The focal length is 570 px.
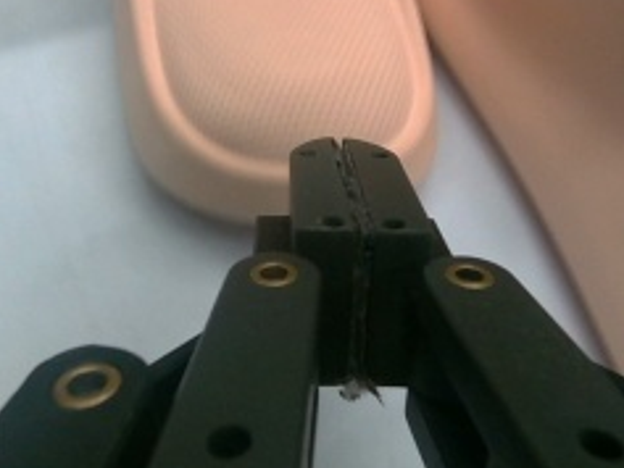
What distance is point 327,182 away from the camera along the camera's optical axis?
0.316ft

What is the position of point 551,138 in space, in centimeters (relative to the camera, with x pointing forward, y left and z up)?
(15.4, -6.5, 2.6)

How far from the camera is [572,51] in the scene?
0.144 meters

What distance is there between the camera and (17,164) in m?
0.156

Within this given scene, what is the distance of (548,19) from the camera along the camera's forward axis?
149mm

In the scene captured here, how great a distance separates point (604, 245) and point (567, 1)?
0.062 metres

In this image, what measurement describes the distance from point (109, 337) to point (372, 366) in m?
0.076

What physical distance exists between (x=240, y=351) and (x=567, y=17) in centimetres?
12.8

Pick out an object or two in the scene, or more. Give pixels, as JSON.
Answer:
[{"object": "outer pink slipper", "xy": [269, 32]}]

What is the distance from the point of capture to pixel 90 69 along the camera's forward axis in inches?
6.97

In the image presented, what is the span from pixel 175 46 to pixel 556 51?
101mm

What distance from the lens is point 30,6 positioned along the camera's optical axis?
189 mm

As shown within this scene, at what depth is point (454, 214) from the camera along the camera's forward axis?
0.545ft

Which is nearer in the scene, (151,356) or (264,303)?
(264,303)

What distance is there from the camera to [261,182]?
12.9 cm

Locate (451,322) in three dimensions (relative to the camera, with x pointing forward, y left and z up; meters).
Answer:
(0.069, -0.017, -0.010)

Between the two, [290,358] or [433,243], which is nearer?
[290,358]

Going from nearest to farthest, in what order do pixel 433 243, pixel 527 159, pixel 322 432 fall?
1. pixel 433 243
2. pixel 322 432
3. pixel 527 159
